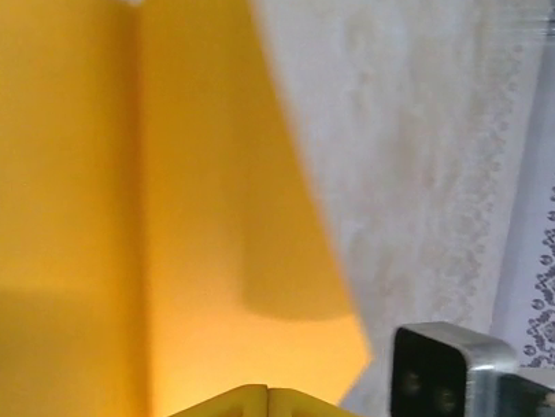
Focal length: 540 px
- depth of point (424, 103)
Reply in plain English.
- I'd estimate 30.9 centimetres.
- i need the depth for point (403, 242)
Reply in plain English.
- Around 31.2 centimetres.
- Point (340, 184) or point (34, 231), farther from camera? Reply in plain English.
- Point (340, 184) is further away.
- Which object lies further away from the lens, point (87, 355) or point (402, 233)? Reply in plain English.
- Point (402, 233) is farther.
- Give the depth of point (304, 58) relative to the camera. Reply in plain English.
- Approximately 18.7 centimetres.
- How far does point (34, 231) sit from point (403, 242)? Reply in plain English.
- Estimated: 24.0 centimetres.
